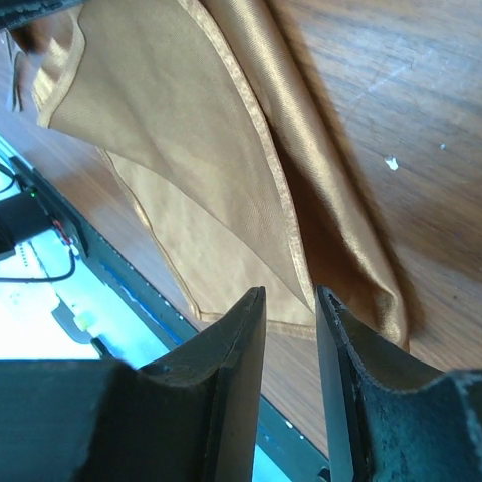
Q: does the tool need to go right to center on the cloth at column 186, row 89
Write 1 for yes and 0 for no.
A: 0
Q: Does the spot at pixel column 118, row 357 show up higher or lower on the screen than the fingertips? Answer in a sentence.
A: The spot at pixel column 118, row 357 is lower in the image.
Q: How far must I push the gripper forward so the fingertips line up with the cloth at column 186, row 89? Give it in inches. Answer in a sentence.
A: The along-axis distance from the fingertips to the cloth at column 186, row 89 works out to 4.2 inches.
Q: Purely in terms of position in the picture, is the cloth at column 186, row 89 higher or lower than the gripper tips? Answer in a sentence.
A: The cloth at column 186, row 89 is higher in the picture.
